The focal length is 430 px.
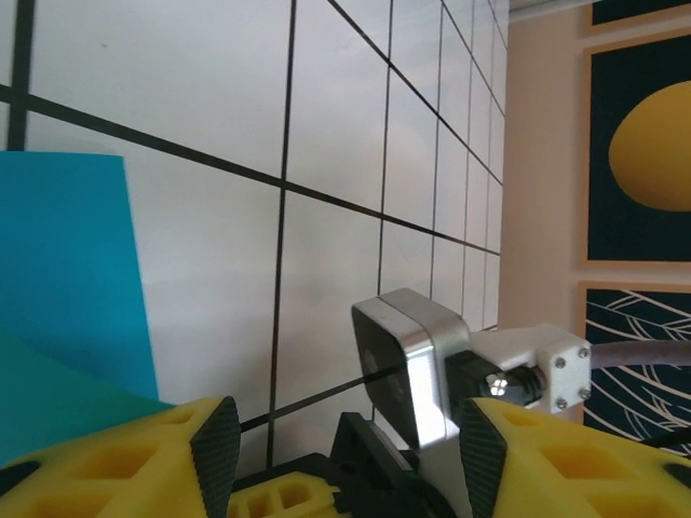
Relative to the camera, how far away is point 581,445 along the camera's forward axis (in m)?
0.070

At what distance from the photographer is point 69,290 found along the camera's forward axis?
11.0 cm

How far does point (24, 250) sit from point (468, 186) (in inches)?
16.28

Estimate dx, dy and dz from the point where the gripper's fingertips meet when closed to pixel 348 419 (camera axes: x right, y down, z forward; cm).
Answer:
(0.1, 3.4, 8.9)

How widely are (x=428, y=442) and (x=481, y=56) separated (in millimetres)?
480

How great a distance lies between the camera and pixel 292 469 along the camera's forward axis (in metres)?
0.152

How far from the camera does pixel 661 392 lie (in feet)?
1.872

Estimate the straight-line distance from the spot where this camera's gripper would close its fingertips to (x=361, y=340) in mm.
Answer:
62

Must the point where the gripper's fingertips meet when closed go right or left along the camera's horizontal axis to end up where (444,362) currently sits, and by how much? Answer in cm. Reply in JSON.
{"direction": "right", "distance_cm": 2.8}

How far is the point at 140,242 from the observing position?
0.129m

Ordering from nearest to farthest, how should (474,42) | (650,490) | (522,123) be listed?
1. (650,490)
2. (474,42)
3. (522,123)

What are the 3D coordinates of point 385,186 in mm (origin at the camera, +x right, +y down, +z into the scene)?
(27, -49, 276)

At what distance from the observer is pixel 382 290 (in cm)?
27.6

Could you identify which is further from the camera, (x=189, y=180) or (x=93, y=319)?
(x=189, y=180)

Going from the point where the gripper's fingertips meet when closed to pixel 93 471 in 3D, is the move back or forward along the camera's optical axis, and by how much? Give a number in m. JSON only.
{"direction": "back", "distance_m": 0.026}

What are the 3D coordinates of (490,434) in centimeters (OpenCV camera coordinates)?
(2.7, 3.2, 7.8)

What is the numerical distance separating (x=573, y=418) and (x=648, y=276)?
226mm

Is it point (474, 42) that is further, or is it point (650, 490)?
point (474, 42)

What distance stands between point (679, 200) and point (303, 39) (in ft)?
1.967

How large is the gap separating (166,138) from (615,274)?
2.106 feet

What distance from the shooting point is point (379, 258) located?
27.0cm

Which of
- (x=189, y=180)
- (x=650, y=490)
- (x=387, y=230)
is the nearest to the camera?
(x=650, y=490)

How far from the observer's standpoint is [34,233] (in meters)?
0.103

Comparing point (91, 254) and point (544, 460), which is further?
point (91, 254)

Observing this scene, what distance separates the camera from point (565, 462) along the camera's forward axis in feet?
0.234

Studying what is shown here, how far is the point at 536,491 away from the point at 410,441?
78mm

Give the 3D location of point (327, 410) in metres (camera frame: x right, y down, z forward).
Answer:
(-0.008, 0.078, 0.222)
